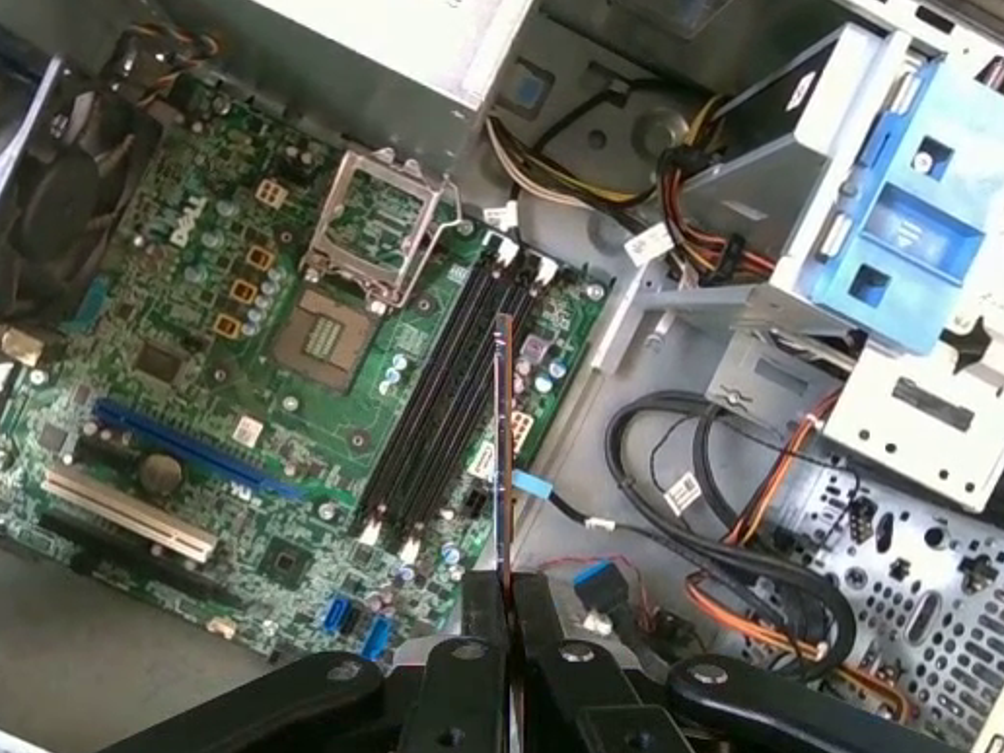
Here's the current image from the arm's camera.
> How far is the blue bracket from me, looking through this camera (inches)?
9.4in
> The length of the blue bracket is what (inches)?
3.2in
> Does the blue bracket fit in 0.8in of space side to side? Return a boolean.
False
